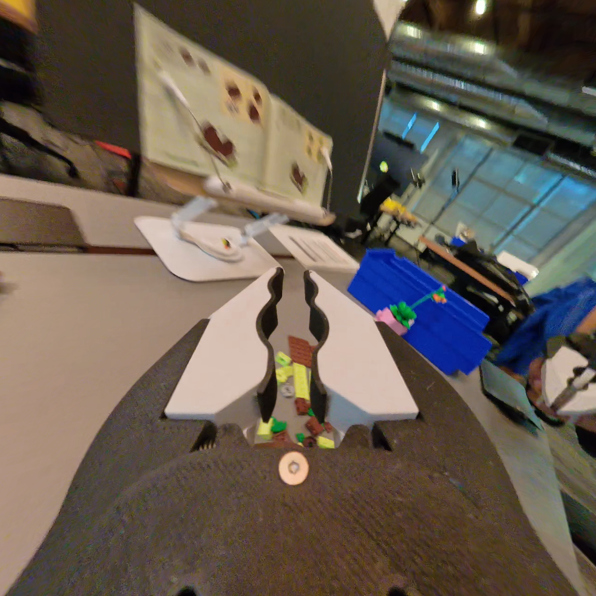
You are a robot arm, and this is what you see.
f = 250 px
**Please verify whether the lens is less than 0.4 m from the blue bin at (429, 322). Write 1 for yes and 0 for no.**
0

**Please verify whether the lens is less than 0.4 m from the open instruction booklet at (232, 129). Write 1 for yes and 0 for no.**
1

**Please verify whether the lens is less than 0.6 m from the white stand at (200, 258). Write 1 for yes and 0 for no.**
1

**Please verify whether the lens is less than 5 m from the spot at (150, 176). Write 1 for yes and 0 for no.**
1

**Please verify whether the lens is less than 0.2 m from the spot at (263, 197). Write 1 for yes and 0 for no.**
0

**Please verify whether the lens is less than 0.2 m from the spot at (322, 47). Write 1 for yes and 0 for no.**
0

